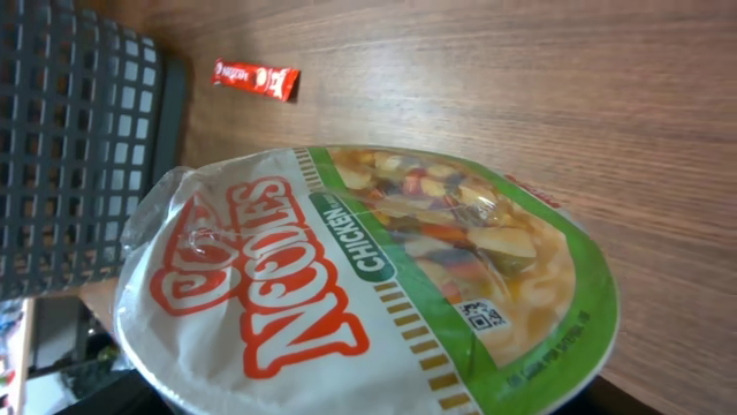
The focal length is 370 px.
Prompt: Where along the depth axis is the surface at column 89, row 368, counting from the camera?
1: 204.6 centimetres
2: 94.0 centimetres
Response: 1

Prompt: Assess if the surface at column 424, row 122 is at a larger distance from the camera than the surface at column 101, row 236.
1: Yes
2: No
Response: 2

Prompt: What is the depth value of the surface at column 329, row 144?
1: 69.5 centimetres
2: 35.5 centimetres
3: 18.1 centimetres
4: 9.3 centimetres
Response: 2

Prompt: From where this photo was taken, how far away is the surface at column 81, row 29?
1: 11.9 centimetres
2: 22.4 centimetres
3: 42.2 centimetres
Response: 3

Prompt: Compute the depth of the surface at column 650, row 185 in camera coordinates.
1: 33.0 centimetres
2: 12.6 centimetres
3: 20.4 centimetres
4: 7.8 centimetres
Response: 3

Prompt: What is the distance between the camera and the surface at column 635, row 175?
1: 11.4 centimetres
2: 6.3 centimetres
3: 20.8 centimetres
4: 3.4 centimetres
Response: 3

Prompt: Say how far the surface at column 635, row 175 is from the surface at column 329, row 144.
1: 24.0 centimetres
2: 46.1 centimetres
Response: 1

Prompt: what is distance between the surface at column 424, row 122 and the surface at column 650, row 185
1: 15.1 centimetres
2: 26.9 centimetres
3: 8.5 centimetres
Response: 1

